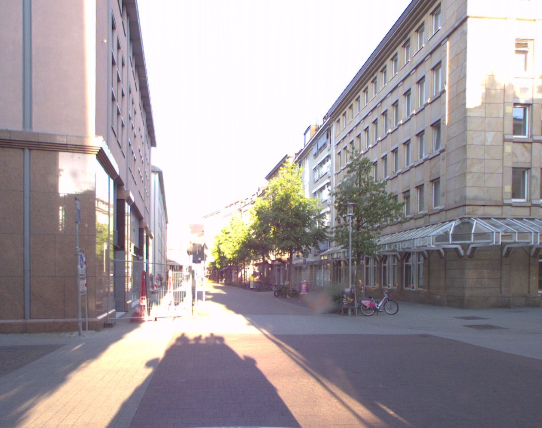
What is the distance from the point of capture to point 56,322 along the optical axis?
964cm

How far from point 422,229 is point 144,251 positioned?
18.1 m

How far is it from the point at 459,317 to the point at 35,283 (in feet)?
50.9

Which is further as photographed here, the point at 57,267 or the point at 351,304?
the point at 351,304

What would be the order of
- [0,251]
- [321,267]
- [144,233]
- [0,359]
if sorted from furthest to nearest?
[321,267]
[144,233]
[0,251]
[0,359]

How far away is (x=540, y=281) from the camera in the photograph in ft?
70.1

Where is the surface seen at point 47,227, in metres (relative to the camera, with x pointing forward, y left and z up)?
(10.04, 6.23, -0.35)

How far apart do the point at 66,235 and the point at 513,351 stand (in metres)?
11.5

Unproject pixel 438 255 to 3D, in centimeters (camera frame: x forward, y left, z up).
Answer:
(2135, -874, -234)

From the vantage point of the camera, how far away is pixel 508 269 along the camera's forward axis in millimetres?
19542

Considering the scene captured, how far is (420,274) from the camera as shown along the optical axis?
2331 centimetres

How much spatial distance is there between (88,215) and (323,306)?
15441 millimetres

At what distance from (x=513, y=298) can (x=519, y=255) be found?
2.11 metres

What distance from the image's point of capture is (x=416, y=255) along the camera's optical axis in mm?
23549

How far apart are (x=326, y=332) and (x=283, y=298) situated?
66.5 ft

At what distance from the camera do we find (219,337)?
9.51m

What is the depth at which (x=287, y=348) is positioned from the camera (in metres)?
8.40

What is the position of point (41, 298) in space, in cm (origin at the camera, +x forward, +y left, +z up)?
(969, 637, -226)

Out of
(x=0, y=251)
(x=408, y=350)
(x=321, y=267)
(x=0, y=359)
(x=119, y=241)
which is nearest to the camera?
(x=0, y=359)

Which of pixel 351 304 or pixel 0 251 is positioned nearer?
pixel 0 251

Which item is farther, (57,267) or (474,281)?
(474,281)

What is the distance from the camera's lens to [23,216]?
990 cm

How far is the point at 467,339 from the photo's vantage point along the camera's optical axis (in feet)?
34.5
